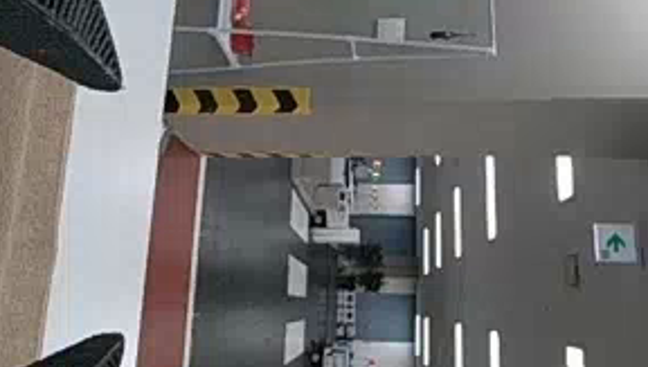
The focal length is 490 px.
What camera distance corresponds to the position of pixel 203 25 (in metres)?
2.392

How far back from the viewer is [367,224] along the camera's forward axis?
13932mm

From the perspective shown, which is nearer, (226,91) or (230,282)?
(226,91)

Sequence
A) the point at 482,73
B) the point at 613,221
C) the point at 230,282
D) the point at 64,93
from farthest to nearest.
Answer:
the point at 230,282
the point at 613,221
the point at 482,73
the point at 64,93

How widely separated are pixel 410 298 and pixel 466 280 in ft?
17.734

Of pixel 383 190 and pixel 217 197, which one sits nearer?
pixel 217 197

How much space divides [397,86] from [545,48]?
0.667 metres

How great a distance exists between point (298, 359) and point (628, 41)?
6.642m

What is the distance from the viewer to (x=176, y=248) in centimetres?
274.8

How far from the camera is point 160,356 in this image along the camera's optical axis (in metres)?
2.526

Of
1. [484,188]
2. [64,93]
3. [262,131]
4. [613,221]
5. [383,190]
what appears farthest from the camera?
[383,190]

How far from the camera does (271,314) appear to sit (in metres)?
5.570

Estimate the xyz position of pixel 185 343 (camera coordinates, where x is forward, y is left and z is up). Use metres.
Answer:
(2.902, 0.843, -0.974)

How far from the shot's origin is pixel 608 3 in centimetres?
221.4

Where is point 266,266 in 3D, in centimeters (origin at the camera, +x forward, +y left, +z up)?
(527.1, 62.9, -91.1)

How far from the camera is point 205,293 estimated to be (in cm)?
326.6

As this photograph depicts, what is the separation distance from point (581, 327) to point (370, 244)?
33.885 ft

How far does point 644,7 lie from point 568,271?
231.2 cm

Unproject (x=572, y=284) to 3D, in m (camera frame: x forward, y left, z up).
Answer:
(3.821, -1.952, -0.801)

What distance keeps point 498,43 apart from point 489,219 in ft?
15.015

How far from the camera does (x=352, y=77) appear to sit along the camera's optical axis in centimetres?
223.8

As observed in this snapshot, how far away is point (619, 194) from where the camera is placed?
125.07 inches

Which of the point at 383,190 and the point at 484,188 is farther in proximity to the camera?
the point at 383,190
